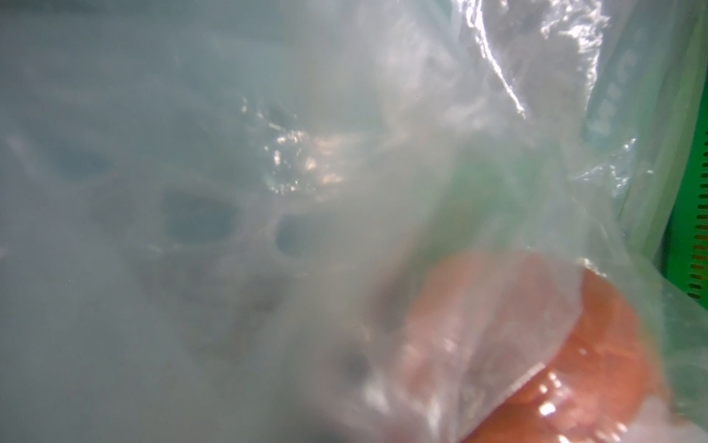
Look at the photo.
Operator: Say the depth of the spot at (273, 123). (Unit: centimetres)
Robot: 6.3 cm
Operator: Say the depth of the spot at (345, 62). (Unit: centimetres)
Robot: 6.6 cm
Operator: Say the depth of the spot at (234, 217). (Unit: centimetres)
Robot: 6.4 cm
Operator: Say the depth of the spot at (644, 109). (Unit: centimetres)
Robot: 15.5 cm
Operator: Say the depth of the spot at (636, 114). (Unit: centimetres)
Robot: 15.4 cm
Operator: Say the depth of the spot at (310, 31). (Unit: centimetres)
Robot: 6.3 cm
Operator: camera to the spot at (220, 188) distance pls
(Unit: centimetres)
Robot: 6.2 cm
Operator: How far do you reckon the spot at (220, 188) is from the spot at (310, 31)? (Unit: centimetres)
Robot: 4.4 cm
